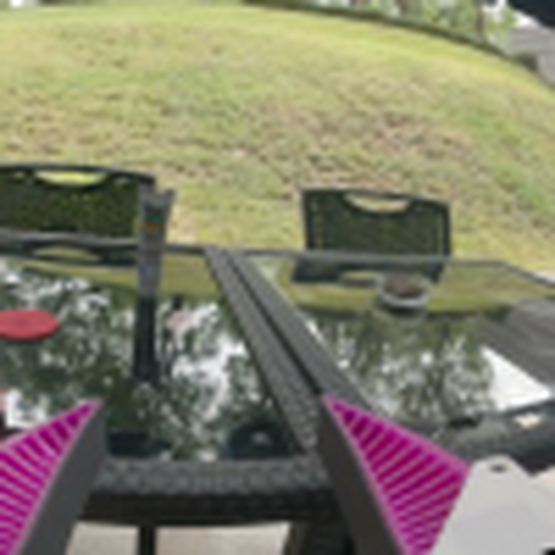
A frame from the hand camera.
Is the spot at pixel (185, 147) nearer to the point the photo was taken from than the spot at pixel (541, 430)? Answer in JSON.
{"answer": false}
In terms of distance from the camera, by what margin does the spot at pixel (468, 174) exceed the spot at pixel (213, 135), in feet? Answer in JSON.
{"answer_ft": 1.9}
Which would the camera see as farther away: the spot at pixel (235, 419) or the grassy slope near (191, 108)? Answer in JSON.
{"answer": "grassy slope near (191, 108)"}
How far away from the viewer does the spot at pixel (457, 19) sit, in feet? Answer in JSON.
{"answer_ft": 15.8}
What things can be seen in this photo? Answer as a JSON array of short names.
["grass", "glass-topped table", "chairs", "red round object", "upright grey object", "small bowl-like object", "pink and black gripper fingers"]
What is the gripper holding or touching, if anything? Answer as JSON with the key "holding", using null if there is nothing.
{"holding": null}
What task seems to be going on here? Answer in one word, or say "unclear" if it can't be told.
Unclear
